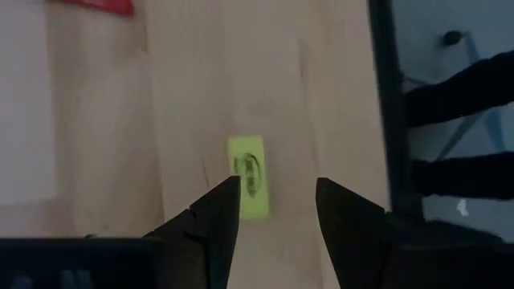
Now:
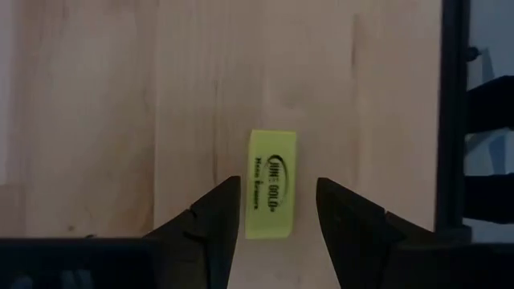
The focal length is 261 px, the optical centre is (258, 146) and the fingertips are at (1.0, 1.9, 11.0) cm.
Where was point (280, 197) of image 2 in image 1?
[256, 185]
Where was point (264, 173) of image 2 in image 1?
[242, 169]
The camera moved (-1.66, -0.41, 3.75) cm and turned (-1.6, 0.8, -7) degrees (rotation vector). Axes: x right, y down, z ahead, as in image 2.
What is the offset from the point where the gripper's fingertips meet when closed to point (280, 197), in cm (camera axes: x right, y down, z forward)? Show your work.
Match in image 1: (256, 185)
Lens distortion: small
Without the rotation = (256, 185) rotated by (1.6, -0.8, 7) degrees = (248, 177)
Parallax in x = 248 - 280 = -32 px
Pixels from centre = 248 - 258 = -10 px
Depth = (focal length * move right - pixels from centre * move ahead) / parallax = (261 * (-1.66) - (-10) * 3.75) / (-32) = (-433.26 - (-37.5)) / (-32) = -395.76 / (-32) = 12.4 cm
Right of the camera = (x - centre x) * depth / focal length = (280 - 258) * 12.4 / 261 = 1.0 cm
Down from the camera = (y - centre y) * depth / focal length = (197 - 146) * 12.4 / 261 = 2.4 cm
Offset = (right, down, depth) - fingertips = (1.0, 2.4, 12.4) - (1.0, 1.9, 11.0) = (0.0, 0.5, 1.4) cm
Between the fingers? maybe
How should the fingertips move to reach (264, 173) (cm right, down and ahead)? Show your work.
Match in image 1: (242, 169)
Lens distortion: small
Without the rotation = (242, 169) rotated by (1.6, -0.8, 7) degrees = (236, 159)
Parallax in x = 236 - 264 = -28 px
Pixels from centre = 236 - 258 = -22 px
Depth = (focal length * move right - pixels from centre * move ahead) / parallax = (261 * (-1.66) - (-22) * 3.75) / (-28) = (-433.26 - (-82.5)) / (-28) = -350.76 / (-28) = 12.5 cm
Right of the camera = (x - centre x) * depth / focal length = (264 - 258) * 12.5 / 261 = 0.3 cm
Down from the camera = (y - centre y) * depth / focal length = (173 - 146) * 12.5 / 261 = 1.3 cm
Offset = (right, down, depth) - fingertips = (0.3, 1.3, 12.5) - (1.0, 1.9, 11.0) = (-0.7, -0.6, 1.5) cm
Between the fingers? no
